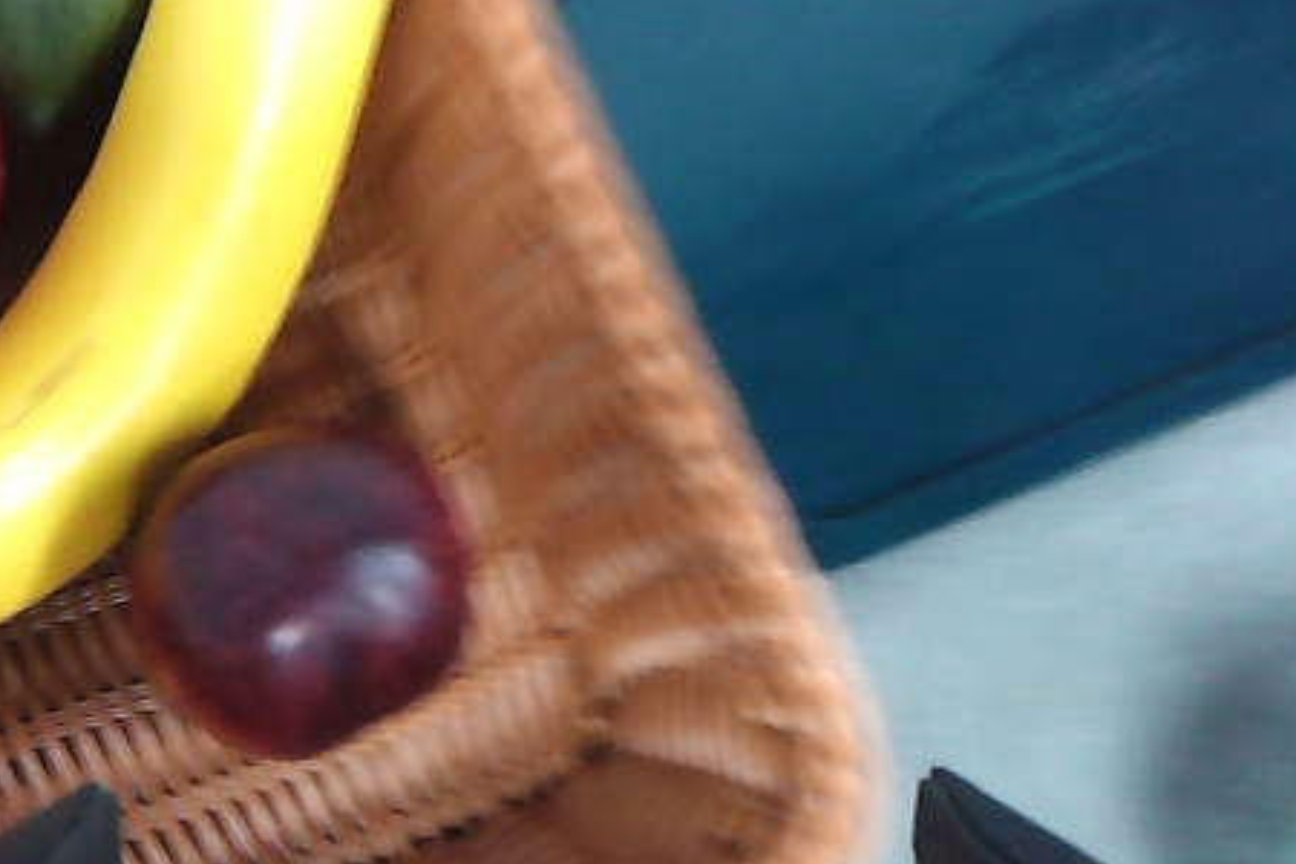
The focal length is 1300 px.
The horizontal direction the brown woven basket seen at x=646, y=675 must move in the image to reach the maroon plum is left.
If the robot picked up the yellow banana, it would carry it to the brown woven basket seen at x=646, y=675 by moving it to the right in the frame.
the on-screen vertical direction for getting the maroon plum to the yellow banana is up
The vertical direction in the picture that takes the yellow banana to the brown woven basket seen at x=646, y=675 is down.
